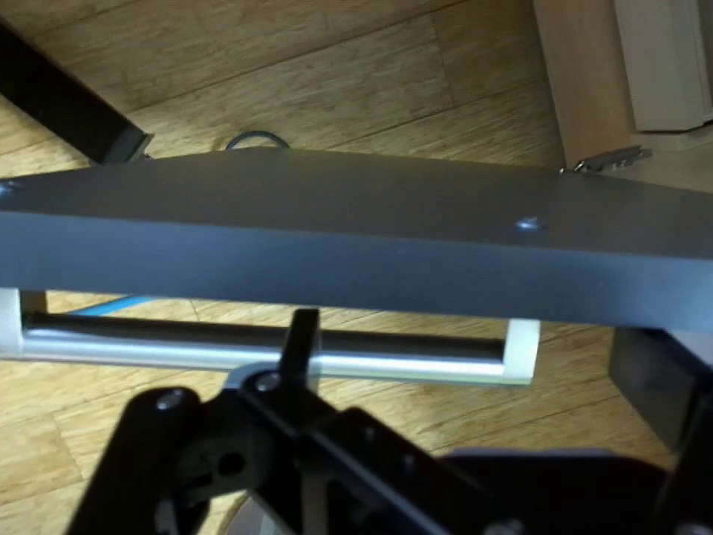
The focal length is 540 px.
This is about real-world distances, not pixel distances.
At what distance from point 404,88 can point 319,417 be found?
2.575 feet

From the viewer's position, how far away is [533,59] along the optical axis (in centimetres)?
80.6

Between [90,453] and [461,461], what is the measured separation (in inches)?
40.60

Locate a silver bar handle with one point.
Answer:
(144, 344)

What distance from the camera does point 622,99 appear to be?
0.693 metres

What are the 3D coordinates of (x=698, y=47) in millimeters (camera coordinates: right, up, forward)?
(373, 240, 591)

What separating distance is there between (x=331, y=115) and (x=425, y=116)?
0.467ft

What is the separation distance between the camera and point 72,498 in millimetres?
979

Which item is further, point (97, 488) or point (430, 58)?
point (430, 58)

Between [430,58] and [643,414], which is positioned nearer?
[643,414]

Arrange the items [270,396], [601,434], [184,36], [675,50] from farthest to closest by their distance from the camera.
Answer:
[601,434], [184,36], [675,50], [270,396]

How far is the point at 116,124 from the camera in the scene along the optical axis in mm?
728

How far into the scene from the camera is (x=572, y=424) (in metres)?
0.950

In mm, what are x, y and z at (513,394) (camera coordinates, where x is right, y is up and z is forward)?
(272, -221, 940)

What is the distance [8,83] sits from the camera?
0.712m

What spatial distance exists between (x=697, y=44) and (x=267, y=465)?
679 mm

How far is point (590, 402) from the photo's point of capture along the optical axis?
0.941 metres

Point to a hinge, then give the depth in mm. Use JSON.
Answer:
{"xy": [607, 157], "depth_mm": 630}

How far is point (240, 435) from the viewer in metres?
0.112
